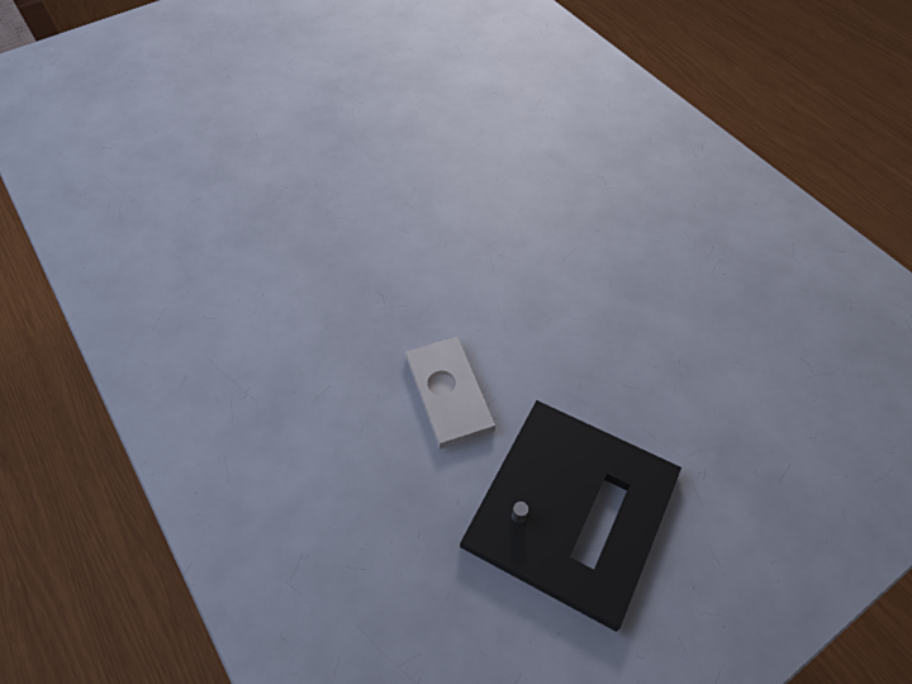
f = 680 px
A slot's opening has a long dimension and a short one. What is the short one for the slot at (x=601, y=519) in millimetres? 21 mm
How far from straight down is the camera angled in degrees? 33 degrees
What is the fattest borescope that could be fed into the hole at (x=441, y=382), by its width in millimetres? 26 mm
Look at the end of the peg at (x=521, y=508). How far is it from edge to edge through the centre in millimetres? 11 mm
